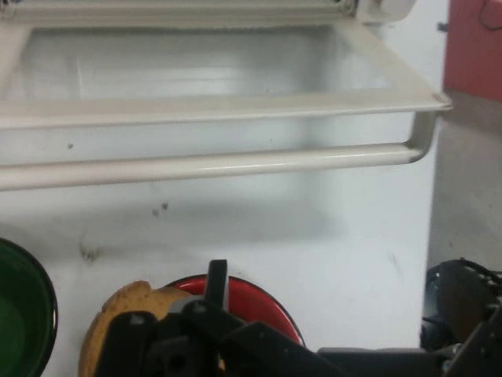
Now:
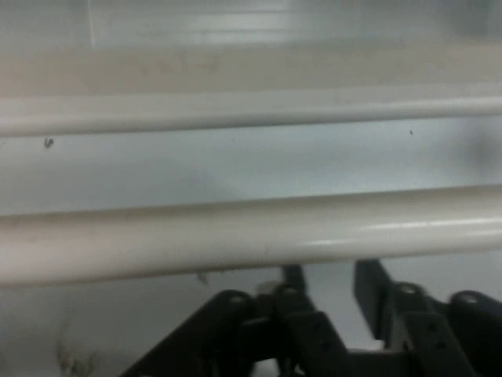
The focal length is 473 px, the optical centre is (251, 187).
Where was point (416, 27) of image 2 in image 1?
[279, 75]
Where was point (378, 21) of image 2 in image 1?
[258, 71]
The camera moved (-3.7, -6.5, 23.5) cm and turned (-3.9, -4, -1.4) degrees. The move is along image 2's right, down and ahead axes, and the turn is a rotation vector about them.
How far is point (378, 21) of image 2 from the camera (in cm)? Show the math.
Match in image 1: (258, 71)
Lens distortion: small
Without the rotation = (258, 71) rotated by (3.9, 4, 1.4) degrees = (295, 36)
Disparity in x = 295 - 378 = -83 px
Pixels from centre = 295 - 251 = 44 px
Depth = (focal length * move right - pixels from centre * move ahead) / disparity = (473 * (-3.7) - 44 * 23.5) / (-83) = (-1750.1 - 1034) / (-83) = -2784.1 / (-83) = 33.5 cm
